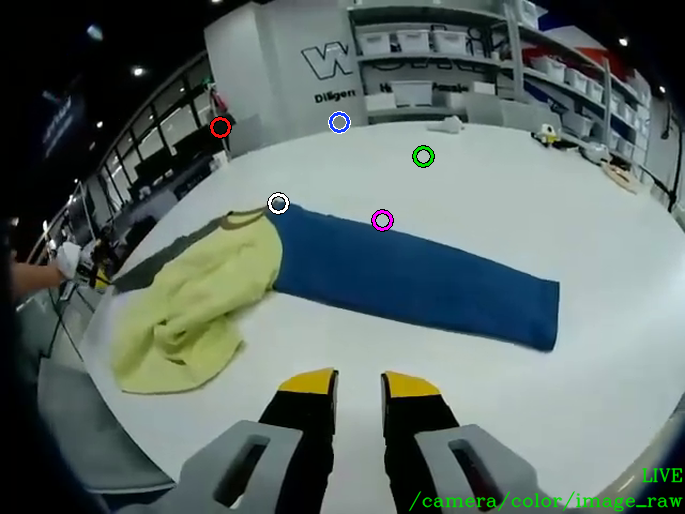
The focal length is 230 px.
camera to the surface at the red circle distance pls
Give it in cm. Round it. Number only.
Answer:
190
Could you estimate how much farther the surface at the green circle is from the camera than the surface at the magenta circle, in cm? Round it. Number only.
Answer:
18
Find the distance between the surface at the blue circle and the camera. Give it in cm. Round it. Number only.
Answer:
223
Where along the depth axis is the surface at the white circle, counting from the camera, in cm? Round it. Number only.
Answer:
40
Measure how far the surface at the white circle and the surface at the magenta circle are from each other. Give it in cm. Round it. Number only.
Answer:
21
